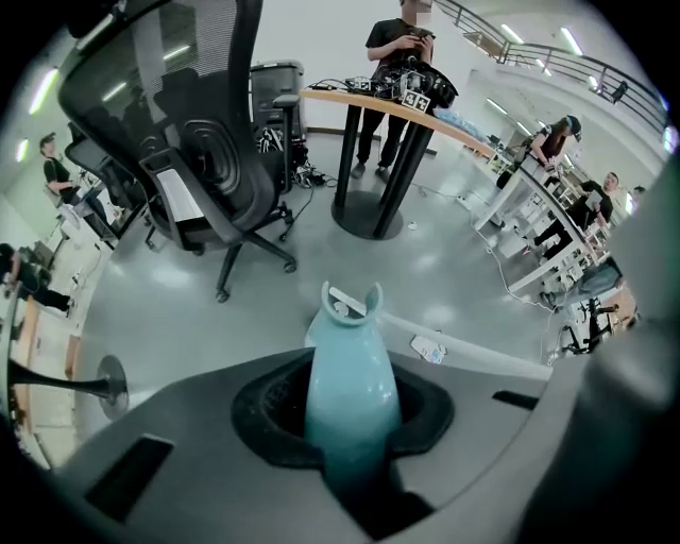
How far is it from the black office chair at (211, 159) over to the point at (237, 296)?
Around 65.9 centimetres.
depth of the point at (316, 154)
I'd estimate 175.9 centimetres.
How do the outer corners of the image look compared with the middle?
Much darker, nearly black
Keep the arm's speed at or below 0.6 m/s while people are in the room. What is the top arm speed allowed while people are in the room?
0.6 m/s
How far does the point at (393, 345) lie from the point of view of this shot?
The point at (393, 345) sits about 73.8 centimetres away.
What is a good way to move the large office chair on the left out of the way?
Roll it gently on its casters
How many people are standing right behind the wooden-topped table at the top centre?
One
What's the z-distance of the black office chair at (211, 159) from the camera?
Its depth is about 32.8 centimetres.
